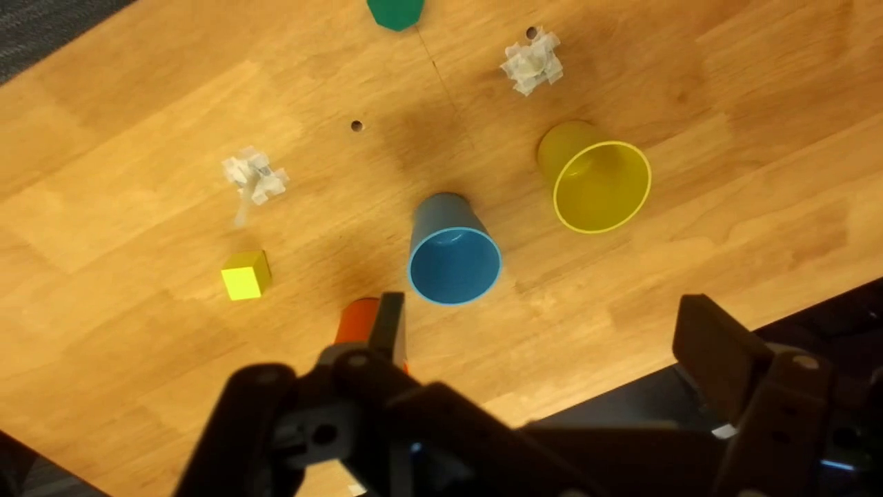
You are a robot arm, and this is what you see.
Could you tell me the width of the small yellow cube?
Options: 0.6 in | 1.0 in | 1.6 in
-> 1.6 in
